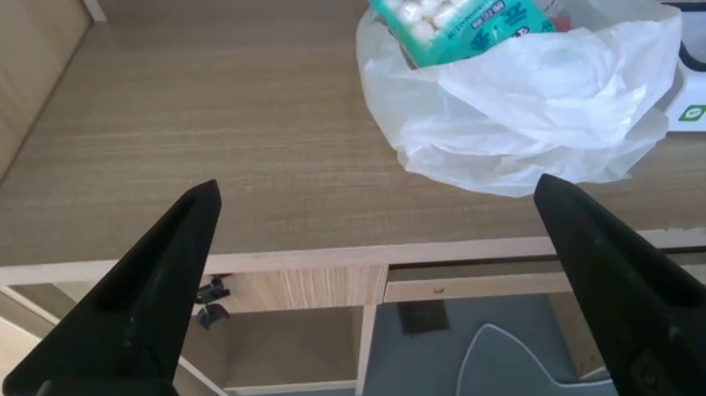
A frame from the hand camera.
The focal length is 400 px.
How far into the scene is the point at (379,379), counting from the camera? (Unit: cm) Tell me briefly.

From the lens, the point at (379,379) is about 82 cm away.

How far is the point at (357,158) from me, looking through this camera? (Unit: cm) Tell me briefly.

The point at (357,158) lies at roughly 32 cm from the camera.

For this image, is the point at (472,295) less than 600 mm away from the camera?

yes

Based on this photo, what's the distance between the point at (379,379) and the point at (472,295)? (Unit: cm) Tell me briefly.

The Euclidean distance from the point at (379,379) to the point at (472,295) measures 52 cm.

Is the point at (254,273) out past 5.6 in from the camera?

yes

